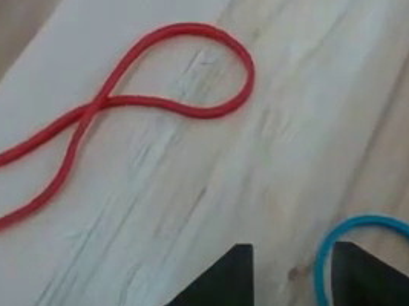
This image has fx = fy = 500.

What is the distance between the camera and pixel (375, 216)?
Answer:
around 12.2 cm
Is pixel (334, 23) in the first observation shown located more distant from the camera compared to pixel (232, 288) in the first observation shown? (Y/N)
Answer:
Y
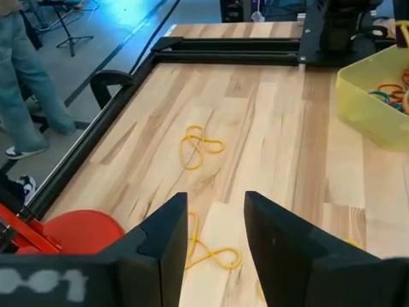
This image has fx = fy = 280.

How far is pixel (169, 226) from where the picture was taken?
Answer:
around 7.4 cm
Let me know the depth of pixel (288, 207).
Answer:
around 33.6 cm
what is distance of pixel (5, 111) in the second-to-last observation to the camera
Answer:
around 14.1 cm
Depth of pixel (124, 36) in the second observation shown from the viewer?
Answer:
around 277.7 cm
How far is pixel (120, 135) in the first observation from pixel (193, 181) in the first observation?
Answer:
around 2.4 cm
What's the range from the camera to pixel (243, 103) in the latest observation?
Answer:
around 48.1 cm
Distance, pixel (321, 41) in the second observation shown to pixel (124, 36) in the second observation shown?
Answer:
around 268.1 cm
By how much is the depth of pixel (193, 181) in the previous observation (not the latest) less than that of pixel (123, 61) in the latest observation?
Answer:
228.0 cm
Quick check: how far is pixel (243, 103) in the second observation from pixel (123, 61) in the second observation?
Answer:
around 220.4 cm
